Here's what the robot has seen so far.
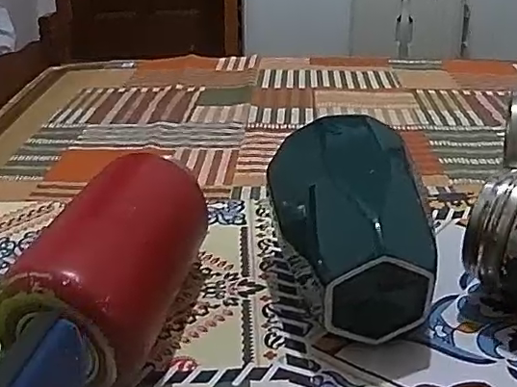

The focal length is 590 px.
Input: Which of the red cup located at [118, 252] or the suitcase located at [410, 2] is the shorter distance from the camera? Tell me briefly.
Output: The red cup, I think.
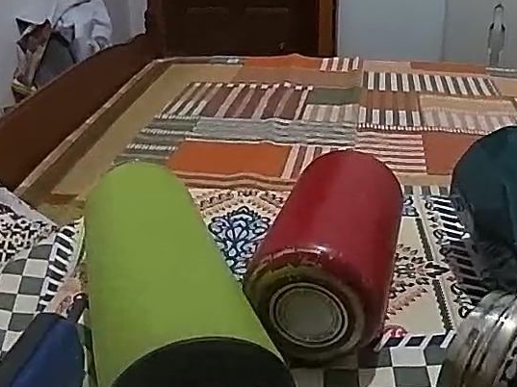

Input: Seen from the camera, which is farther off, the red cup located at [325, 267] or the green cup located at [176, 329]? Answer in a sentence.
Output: I'd go with the red cup.
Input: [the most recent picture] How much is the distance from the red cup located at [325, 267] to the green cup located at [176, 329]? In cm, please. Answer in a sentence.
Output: That's roughly 7.2 cm.
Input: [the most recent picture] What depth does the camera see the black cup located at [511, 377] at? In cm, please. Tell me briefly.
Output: Roughly 16.1 cm.
